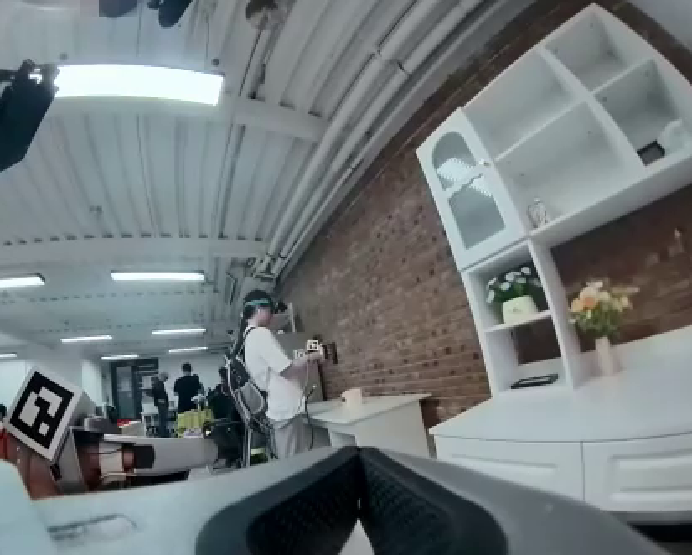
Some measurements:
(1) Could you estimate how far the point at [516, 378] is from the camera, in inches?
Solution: Around 33.9 inches.
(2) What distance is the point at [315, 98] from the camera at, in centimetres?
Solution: The camera is 187.5 centimetres from the point at [315, 98].
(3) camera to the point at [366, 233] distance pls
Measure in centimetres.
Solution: Approximately 209.9 centimetres.
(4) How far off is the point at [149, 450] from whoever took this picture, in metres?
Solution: About 0.152 metres.
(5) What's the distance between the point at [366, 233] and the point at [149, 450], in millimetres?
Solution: I get 2037 millimetres.
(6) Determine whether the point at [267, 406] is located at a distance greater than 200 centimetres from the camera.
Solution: no
